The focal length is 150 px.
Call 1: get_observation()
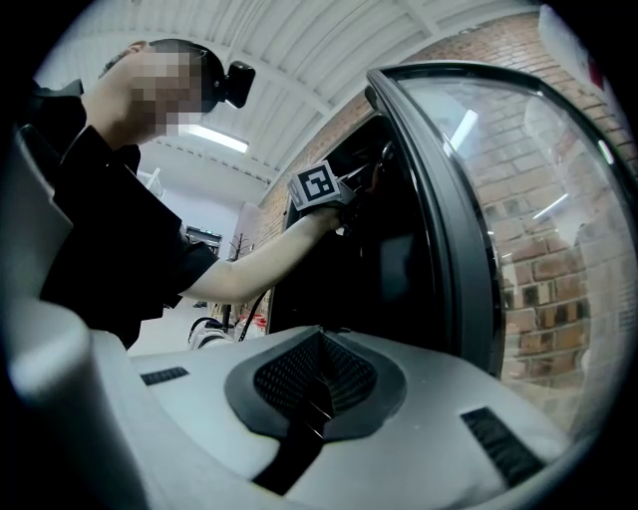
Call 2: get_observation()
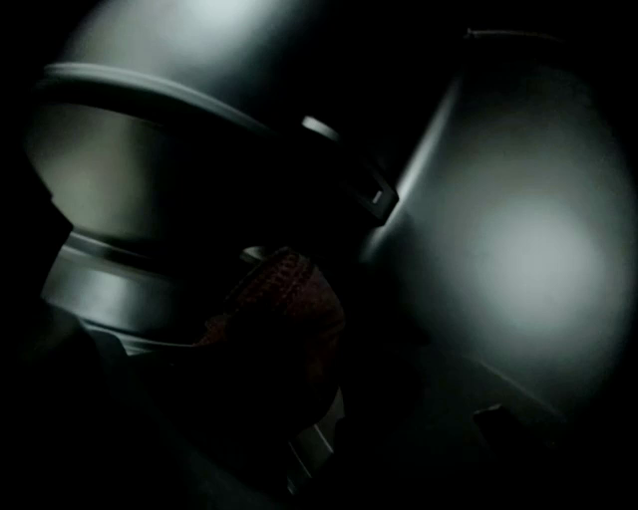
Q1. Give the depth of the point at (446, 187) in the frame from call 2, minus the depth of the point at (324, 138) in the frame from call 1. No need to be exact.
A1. -4 feet

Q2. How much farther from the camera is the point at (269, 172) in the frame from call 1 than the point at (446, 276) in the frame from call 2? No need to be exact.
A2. 8 feet

